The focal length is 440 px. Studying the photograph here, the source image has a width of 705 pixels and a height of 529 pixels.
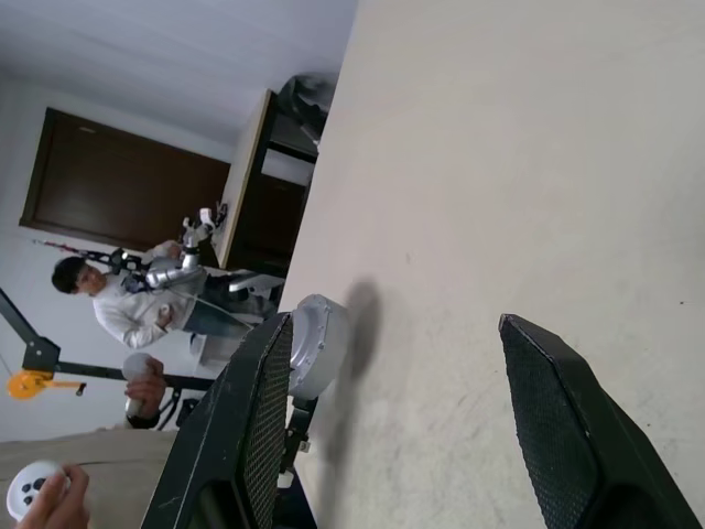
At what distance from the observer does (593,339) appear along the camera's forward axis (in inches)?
6.88

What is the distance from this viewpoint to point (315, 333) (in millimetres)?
355

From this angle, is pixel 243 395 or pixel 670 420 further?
pixel 670 420

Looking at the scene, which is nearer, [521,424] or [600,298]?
[521,424]

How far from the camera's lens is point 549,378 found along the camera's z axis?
0.260 feet

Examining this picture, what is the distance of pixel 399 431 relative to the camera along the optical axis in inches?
11.36

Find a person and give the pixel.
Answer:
(126, 310)

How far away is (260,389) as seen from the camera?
7.7cm

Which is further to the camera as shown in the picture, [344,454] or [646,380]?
[344,454]

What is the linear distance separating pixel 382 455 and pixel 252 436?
0.840ft

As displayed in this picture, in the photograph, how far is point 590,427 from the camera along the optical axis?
6.9 centimetres

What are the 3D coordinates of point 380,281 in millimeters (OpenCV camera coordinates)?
(27, 15, 359)

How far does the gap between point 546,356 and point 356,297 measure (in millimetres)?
312

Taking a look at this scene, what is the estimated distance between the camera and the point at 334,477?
1.165ft

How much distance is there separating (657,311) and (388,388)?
19.3 centimetres

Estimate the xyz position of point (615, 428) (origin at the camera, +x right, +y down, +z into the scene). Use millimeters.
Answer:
(43, 26, 69)

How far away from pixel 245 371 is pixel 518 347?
0.059m

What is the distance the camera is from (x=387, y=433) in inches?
11.83
